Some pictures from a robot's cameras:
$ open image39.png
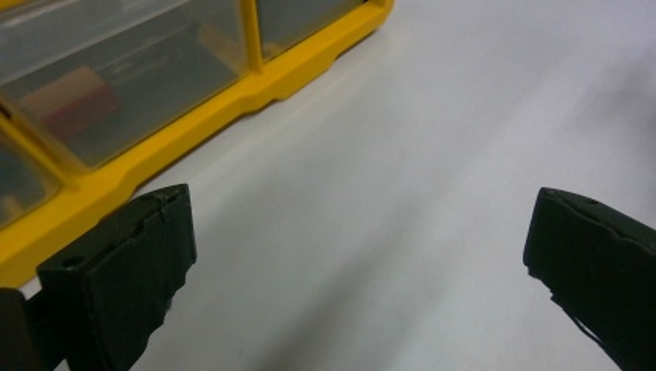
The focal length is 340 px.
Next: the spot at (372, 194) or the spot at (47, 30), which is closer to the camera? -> Looks like the spot at (47, 30).
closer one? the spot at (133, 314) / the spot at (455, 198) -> The spot at (133, 314).
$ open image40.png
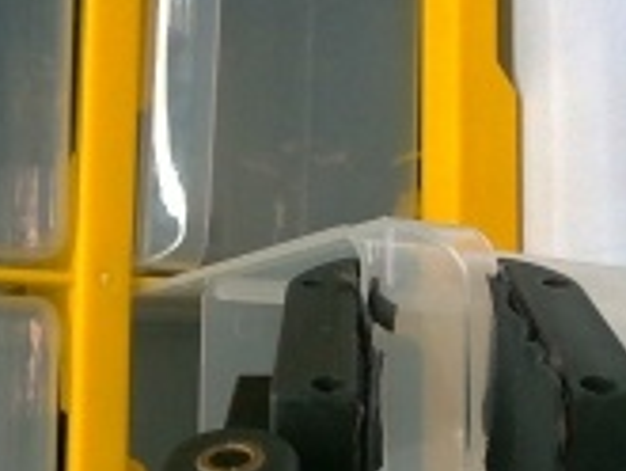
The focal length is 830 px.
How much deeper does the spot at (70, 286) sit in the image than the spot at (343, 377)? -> Around 4 inches deeper.
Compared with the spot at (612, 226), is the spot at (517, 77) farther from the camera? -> Yes.
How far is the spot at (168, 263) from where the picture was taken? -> It's roughly 7 inches from the lens.
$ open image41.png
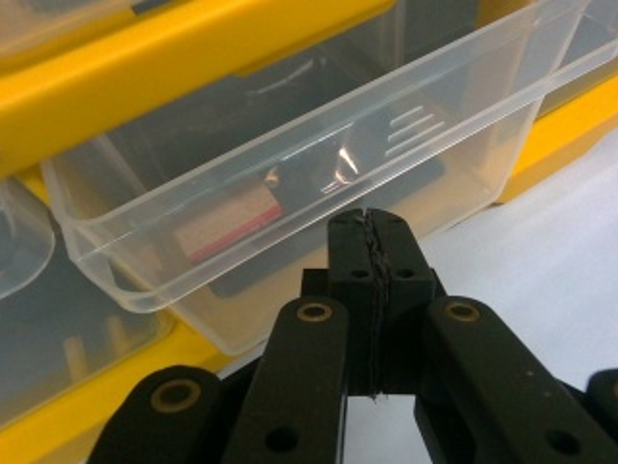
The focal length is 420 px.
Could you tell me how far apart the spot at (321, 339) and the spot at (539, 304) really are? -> roughly 5 inches
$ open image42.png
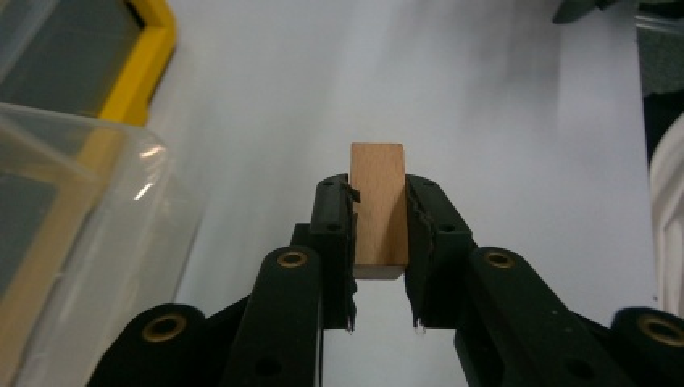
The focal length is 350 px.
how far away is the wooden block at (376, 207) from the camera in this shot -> Approximately 4 inches.
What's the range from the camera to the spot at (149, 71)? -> About 10 inches from the camera.
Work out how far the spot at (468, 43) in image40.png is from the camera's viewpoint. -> Looks like 9 inches.
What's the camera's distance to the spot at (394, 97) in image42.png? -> That's 10 inches.
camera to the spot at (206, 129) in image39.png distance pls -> The depth is 8 inches.
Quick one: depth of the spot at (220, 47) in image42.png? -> About 11 inches from the camera.
